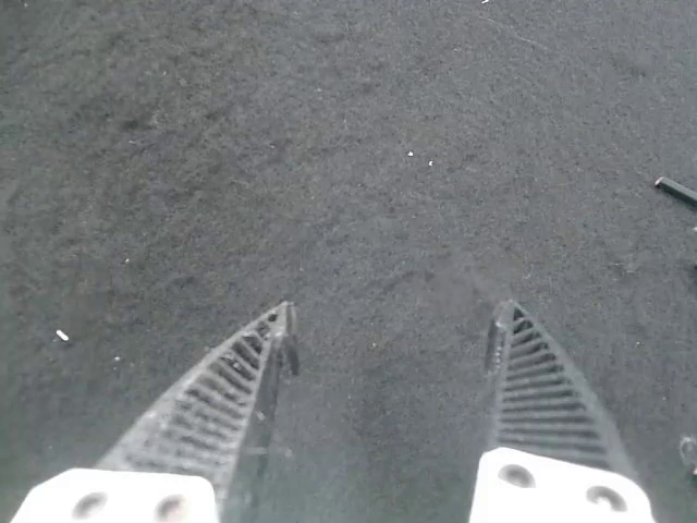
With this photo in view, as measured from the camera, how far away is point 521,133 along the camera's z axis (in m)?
0.205

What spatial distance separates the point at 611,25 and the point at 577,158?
7.7 cm

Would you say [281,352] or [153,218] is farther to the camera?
[153,218]

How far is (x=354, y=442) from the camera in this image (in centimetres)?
16.1

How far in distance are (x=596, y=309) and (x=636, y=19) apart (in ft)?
0.483

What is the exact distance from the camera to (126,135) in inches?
7.19

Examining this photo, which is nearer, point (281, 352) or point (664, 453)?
point (281, 352)

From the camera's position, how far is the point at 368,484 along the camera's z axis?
15.7cm

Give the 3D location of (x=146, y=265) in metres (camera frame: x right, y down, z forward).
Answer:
(-0.067, 0.004, 0.170)

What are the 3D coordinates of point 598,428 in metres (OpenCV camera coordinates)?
(0.045, 0.031, 0.087)

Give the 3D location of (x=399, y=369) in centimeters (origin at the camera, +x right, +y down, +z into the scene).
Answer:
(1.9, 3.9, 16.9)

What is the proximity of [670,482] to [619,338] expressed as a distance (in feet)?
0.166

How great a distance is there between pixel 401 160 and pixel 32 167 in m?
0.134

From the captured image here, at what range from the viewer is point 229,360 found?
0.105 metres

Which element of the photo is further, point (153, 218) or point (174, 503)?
point (153, 218)

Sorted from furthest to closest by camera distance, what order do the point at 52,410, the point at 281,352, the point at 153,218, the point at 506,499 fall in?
1. the point at 153,218
2. the point at 52,410
3. the point at 281,352
4. the point at 506,499

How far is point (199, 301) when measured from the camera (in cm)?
16.8

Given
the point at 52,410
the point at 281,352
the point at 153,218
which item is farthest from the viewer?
the point at 153,218

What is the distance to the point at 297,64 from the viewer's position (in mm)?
201

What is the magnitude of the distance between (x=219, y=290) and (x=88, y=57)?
0.346 feet

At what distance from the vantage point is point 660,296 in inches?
7.50

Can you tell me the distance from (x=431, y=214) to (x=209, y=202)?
0.272ft

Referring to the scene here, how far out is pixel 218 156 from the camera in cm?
18.5
